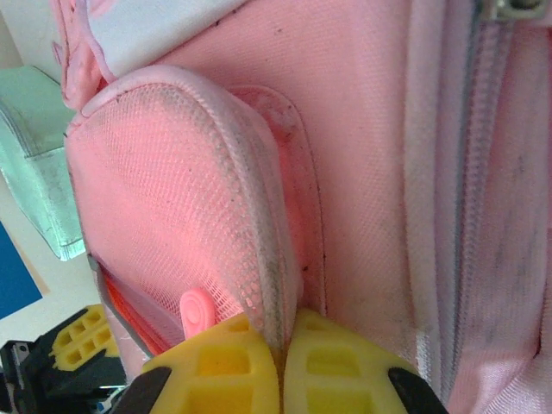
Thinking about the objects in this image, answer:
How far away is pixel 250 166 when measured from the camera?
79 millimetres

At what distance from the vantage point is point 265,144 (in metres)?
0.085

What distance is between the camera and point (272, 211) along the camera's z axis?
8.0cm

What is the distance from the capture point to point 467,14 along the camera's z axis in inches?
2.39

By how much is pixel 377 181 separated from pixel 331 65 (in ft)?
0.092

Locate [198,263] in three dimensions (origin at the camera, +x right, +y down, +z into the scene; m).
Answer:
(-0.023, 0.018, 0.105)

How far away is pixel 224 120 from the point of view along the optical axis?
81 millimetres

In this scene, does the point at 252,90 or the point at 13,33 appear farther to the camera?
the point at 13,33

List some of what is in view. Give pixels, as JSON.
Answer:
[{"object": "mesh pocket", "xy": [172, 216]}]

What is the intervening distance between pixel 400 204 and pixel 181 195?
0.062 meters

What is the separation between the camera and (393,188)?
74mm

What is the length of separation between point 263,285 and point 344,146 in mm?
37

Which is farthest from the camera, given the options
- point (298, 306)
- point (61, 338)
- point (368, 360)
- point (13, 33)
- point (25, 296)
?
point (25, 296)

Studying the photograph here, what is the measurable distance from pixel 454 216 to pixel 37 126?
484mm

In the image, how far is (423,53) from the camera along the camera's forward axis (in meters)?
0.062

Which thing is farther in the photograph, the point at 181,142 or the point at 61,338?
the point at 61,338

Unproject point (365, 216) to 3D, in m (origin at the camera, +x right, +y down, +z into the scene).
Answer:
(0.022, 0.002, 0.081)

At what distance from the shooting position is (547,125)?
0.071 m
